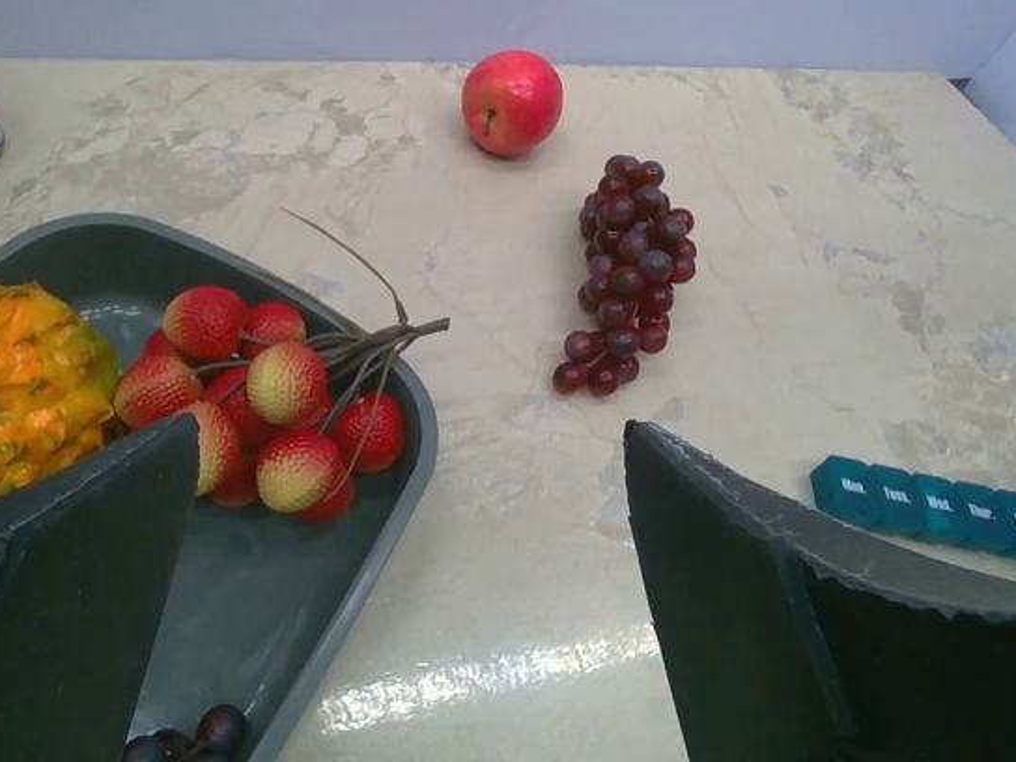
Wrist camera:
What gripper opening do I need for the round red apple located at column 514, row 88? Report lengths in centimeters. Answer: Roughly 7.6 centimeters
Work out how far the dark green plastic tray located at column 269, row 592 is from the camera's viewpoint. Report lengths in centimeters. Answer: Roughly 35.7 centimeters
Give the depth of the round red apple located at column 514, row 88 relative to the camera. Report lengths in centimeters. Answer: Roughly 53.9 centimeters
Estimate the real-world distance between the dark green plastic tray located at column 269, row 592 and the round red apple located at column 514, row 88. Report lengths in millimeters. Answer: Roughly 381 millimeters
